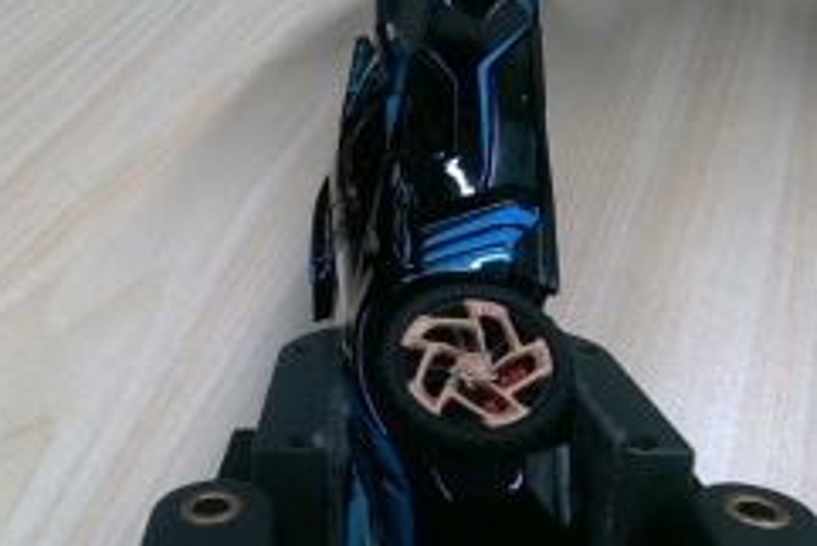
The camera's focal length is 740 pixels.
(1) On the screen, which way vertically is the car from the wheel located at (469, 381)? Up or down?
A. down B. up
Solution: B
(2) Estimate the width of the wheel: is it below 4 centimetres?
A. Yes B. No
Solution: A
